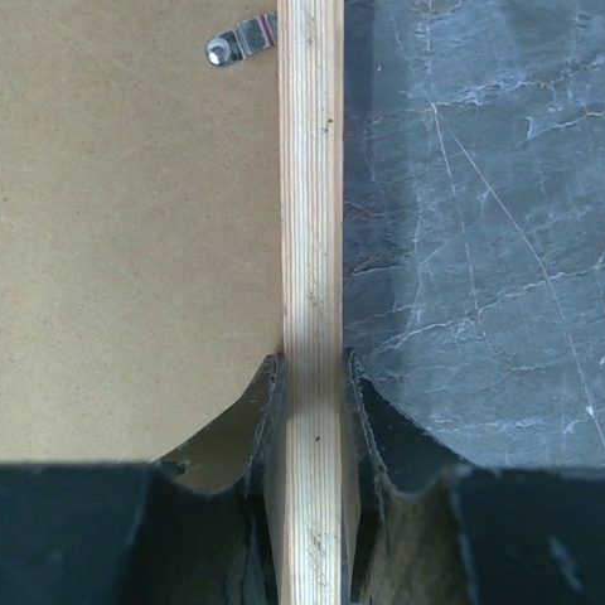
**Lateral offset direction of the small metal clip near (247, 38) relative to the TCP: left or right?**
Left

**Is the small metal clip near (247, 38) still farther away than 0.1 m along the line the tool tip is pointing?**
No

